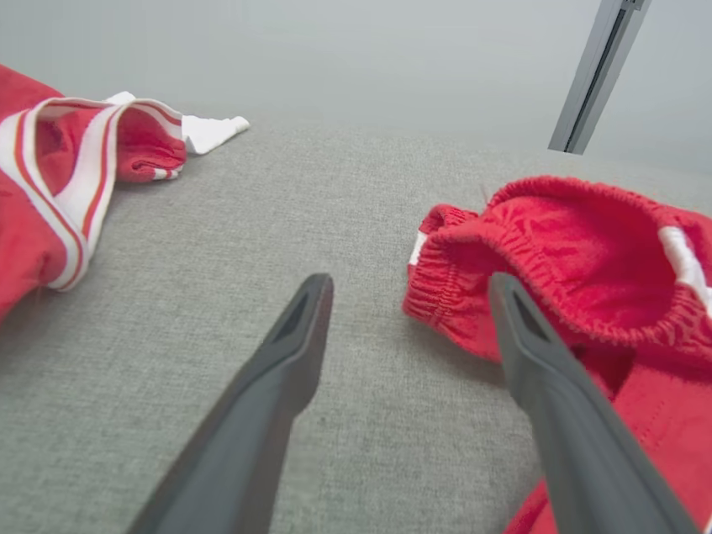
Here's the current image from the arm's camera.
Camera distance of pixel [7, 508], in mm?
about 139 mm
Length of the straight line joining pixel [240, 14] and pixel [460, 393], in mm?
about 651 mm
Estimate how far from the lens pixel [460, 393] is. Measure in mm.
about 165 mm
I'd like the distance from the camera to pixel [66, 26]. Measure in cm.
about 67.8 cm
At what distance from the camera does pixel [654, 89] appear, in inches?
about 22.2 in
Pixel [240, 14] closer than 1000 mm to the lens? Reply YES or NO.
YES
